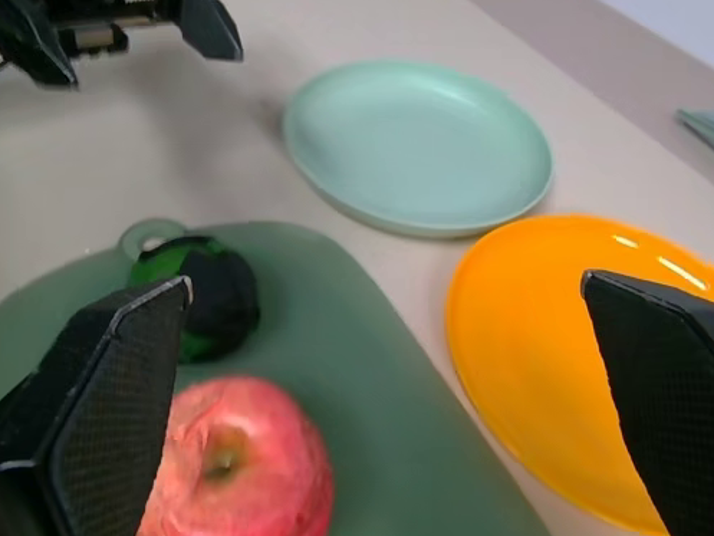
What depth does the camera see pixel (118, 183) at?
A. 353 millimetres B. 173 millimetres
A

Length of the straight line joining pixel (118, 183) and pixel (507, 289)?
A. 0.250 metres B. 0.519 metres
A

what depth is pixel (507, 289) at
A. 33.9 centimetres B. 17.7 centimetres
A

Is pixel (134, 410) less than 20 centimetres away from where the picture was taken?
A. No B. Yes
B

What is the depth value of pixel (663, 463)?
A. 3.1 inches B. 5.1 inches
A

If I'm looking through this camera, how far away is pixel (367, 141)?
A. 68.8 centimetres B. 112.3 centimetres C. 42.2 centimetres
C

